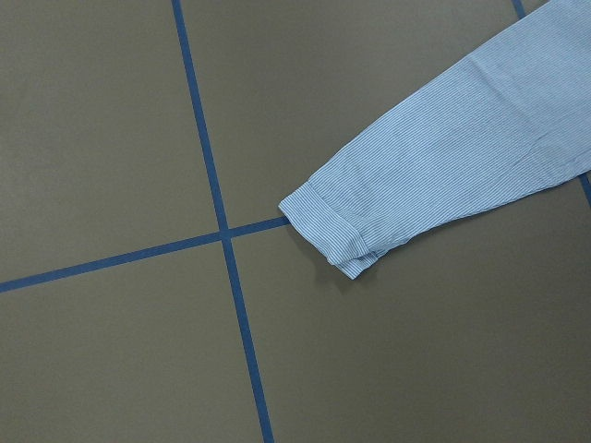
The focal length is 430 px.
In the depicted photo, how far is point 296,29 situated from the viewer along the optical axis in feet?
1.68

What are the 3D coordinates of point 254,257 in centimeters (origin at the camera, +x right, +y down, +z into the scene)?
(-4.5, 3.5, 46.1)

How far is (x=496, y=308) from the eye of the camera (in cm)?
44.9

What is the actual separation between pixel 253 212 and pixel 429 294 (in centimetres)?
20.7

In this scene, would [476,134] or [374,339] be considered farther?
[476,134]

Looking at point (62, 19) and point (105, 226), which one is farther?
point (62, 19)

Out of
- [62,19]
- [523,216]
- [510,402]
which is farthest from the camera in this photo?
[62,19]

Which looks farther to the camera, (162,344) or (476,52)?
(476,52)

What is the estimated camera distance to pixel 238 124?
0.49m

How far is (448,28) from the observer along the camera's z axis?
510mm

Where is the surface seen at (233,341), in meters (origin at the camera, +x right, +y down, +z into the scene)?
(-0.065, 0.121, 0.444)

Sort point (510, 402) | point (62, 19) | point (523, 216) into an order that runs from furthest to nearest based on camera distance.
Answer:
point (62, 19)
point (523, 216)
point (510, 402)

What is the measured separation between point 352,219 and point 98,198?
27.9 cm

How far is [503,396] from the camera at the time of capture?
43.3 cm

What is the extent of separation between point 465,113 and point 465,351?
0.861 feet

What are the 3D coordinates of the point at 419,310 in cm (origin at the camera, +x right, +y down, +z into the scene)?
(12.9, 9.1, 44.9)

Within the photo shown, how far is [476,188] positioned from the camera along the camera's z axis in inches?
18.58

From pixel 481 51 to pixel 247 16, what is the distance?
28.0 cm

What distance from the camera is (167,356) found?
44.2 cm

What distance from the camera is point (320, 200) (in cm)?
46.7

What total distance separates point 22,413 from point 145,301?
163 millimetres

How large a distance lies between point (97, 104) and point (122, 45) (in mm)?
79

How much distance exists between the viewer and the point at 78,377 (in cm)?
43.8
